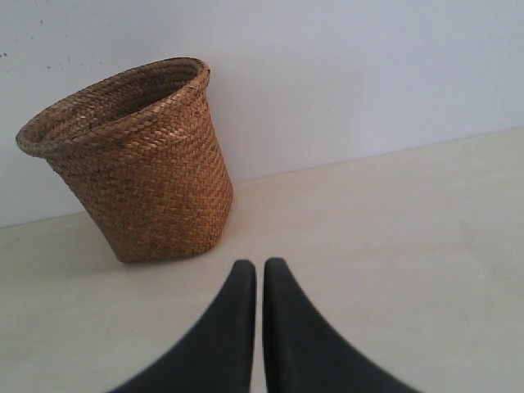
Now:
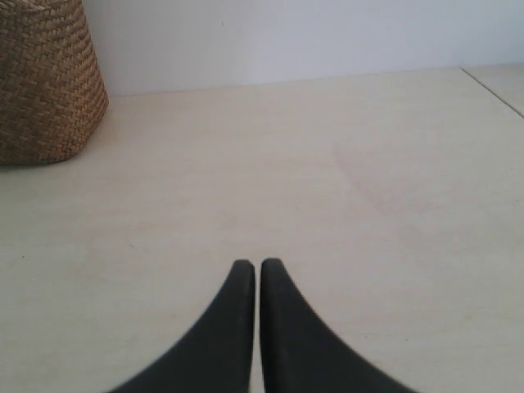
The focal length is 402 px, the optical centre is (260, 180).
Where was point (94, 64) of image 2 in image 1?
[222, 166]
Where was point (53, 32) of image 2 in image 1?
[193, 152]
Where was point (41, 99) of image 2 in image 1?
[186, 207]
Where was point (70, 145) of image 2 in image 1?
[209, 239]
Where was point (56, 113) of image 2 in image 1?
[198, 215]
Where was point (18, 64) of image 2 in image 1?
[169, 183]
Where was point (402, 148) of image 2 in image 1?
out of view
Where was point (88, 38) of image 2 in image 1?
[217, 146]
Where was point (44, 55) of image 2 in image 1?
[187, 172]
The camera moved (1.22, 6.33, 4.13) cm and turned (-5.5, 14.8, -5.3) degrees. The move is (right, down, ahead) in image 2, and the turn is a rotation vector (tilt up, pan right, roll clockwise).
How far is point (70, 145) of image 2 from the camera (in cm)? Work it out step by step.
Same point in image 1: (209, 239)
Lens distortion: small
Corrected for the turn = (209, 239) rotated by (5.5, -14.8, 5.3) degrees = (95, 192)
Parallax in y = 192 - 145 = 47 px
Pixels from centre = 192 - 180 = 12 px
Depth = (focal length × move down - pixels from centre × move ahead) / parallax = (402 × 6.33 - 12 × 4.13) / 47 = (2544.66 - 49.56) / 47 = 2495.1 / 47 = 53.1 cm
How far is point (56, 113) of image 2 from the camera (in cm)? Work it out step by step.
Same point in image 1: (198, 215)
Lens distortion: small
Corrected for the turn = (198, 215) rotated by (5.5, -14.8, 5.3) degrees = (84, 166)
Parallax in y = 166 - 113 = 53 px
Pixels from centre = 166 - 180 = -14 px
Depth = (focal length × move down - pixels from centre × move ahead) / parallax = (402 × 6.33 - (-14) × 4.13) / 53 = (2544.66 - (-57.82)) / 53 = 2602.48 / 53 = 49.1 cm
